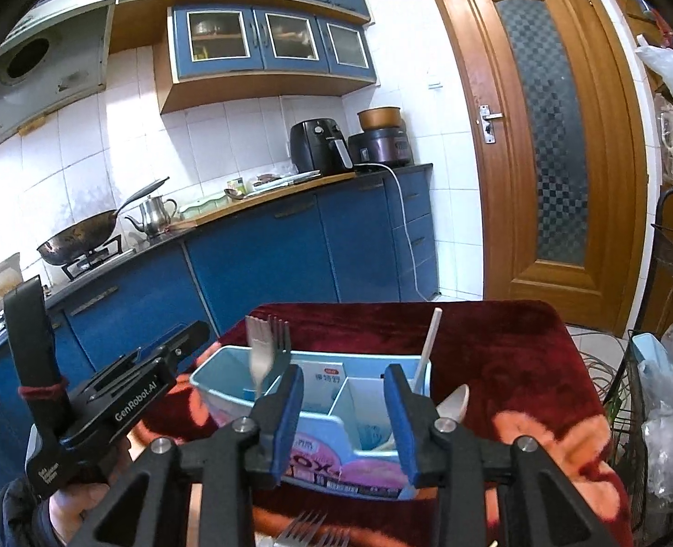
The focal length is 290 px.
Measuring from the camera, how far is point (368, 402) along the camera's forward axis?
0.210 m

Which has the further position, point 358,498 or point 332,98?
point 332,98

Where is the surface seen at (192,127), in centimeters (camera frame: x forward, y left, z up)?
(103.7, 64.2, 67.4)

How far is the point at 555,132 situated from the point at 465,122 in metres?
0.455

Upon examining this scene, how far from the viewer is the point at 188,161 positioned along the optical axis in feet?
3.483

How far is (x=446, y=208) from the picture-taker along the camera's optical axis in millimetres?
1424

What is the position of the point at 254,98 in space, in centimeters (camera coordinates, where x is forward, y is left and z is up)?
(120.1, 41.5, 89.8)

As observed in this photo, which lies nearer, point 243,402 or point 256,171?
point 243,402

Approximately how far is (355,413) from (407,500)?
91 mm

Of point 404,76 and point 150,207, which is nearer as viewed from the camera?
point 150,207

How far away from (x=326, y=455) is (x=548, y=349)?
305 millimetres

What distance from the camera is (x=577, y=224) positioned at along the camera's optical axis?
2.943 ft

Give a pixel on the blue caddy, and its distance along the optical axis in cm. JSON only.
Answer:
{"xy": [322, 460], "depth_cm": 17.1}

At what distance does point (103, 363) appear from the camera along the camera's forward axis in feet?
1.724

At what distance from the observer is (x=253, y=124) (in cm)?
123.2

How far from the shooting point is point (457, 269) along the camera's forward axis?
1518 mm

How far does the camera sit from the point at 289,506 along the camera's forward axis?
0.183m

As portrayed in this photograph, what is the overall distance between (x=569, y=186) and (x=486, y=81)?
1.886 feet
